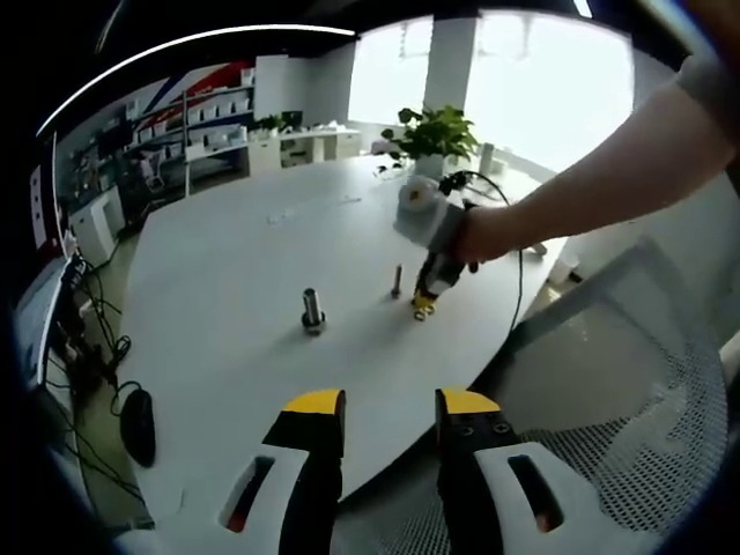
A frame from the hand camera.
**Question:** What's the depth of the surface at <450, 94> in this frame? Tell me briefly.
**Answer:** About 223.8 cm from the camera.

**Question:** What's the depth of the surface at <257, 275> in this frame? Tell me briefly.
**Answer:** About 42.1 cm from the camera.

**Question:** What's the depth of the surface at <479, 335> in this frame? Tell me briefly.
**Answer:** About 35.9 cm from the camera.

